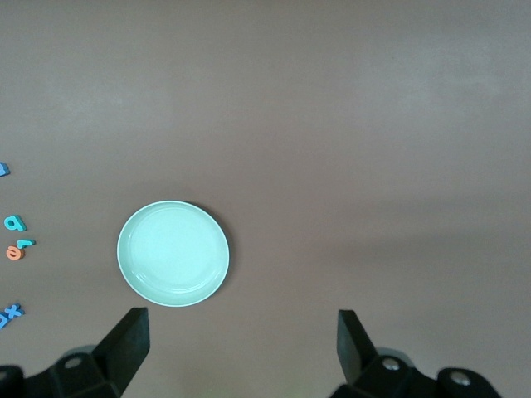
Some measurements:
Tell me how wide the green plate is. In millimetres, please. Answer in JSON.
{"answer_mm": 199}

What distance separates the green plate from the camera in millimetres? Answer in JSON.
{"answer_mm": 587}

